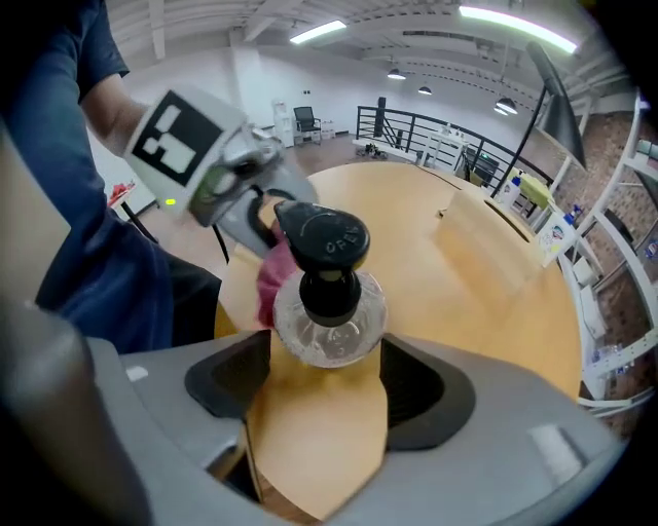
Camera distance of point (372, 204)?
Answer:
roughly 13.9 inches
Camera distance of point (362, 373)?
Answer:
roughly 6.0 inches
Camera distance of point (361, 200)?
Answer:
roughly 14.4 inches
Camera distance of point (195, 177)?
Answer:
roughly 3.1 inches
Camera distance of point (277, 384)?
Answer:
roughly 5.7 inches
